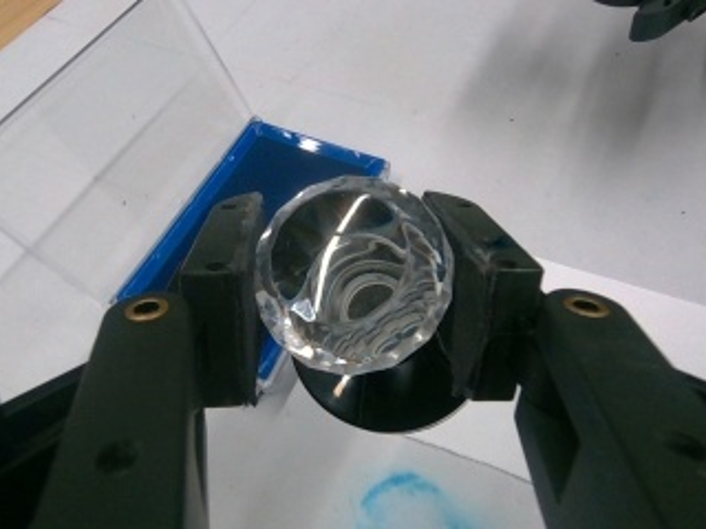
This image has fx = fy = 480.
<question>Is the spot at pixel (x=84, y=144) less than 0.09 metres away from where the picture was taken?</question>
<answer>No</answer>
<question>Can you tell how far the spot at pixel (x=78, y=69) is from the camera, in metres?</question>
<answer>Around 0.190 metres</answer>
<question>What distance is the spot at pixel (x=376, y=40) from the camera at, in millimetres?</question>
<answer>Around 340 millimetres</answer>
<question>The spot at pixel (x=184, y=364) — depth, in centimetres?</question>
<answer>Around 6.4 centimetres</answer>
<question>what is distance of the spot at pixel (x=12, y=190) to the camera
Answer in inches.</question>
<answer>Around 7.1 inches</answer>
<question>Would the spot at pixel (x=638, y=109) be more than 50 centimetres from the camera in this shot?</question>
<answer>No</answer>
